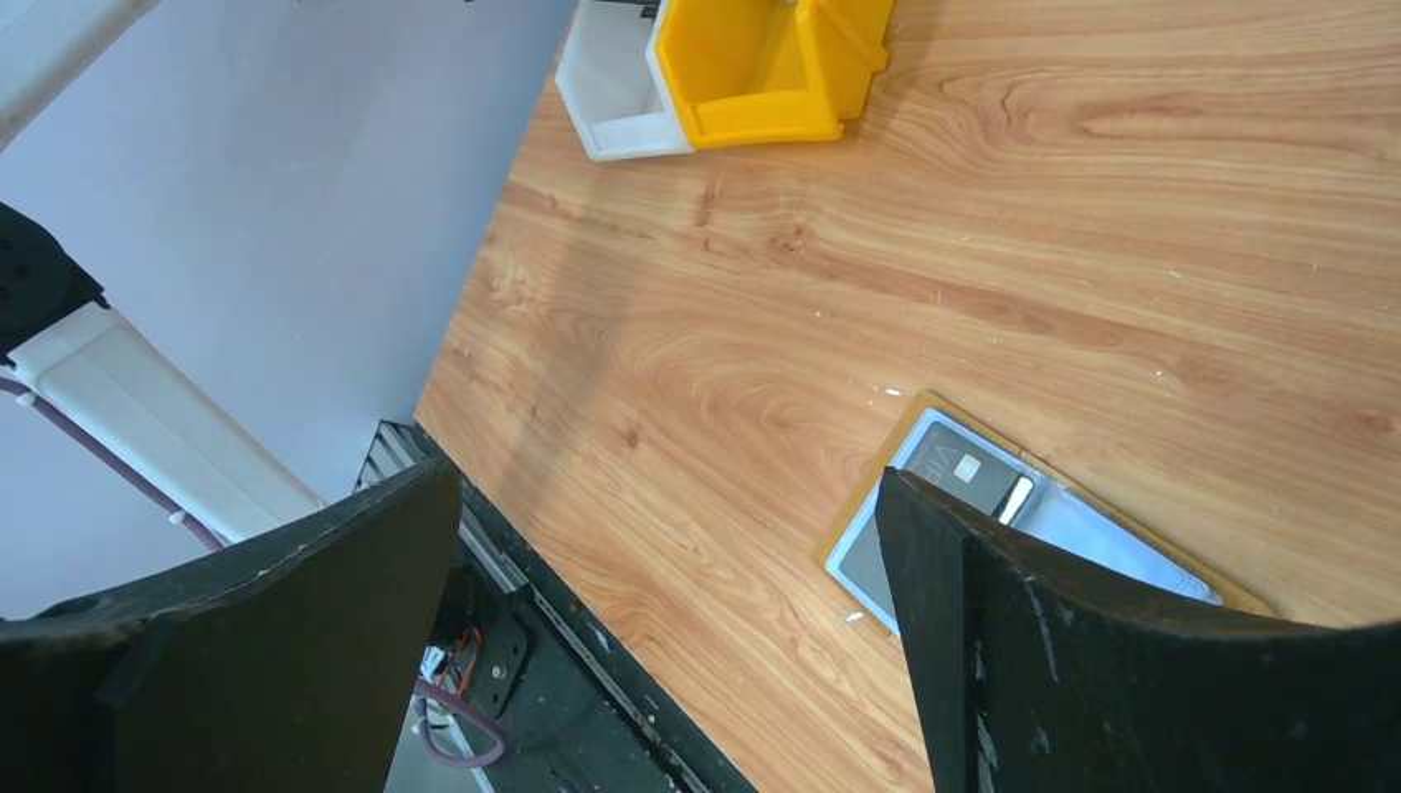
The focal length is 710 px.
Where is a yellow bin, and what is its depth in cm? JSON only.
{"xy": [770, 61], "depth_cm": 47.6}
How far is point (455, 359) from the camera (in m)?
0.715
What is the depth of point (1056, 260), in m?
0.315
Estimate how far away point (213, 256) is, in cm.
65.2
